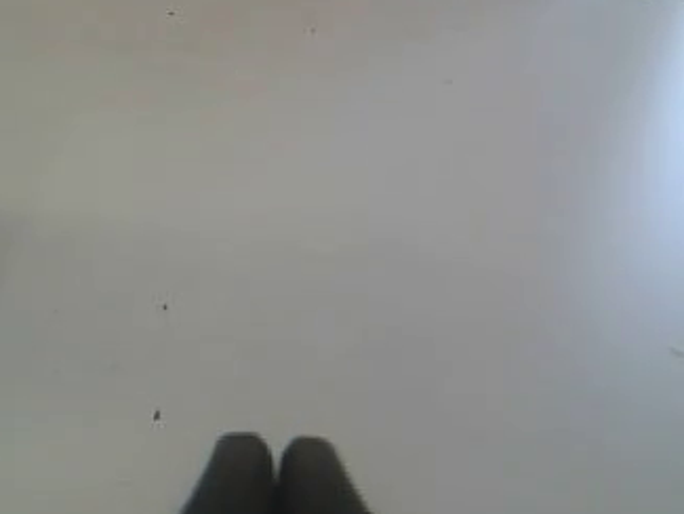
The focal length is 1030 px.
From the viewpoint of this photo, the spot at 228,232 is 17.7 inches away.
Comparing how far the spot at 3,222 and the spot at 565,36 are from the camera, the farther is the spot at 565,36.
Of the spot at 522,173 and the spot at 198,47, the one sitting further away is the spot at 198,47.
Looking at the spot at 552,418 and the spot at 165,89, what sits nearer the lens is the spot at 552,418.
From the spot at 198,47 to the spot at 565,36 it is 9.4 inches.
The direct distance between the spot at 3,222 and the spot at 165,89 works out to 6.0 inches.
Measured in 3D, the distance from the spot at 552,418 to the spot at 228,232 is 6.3 inches.
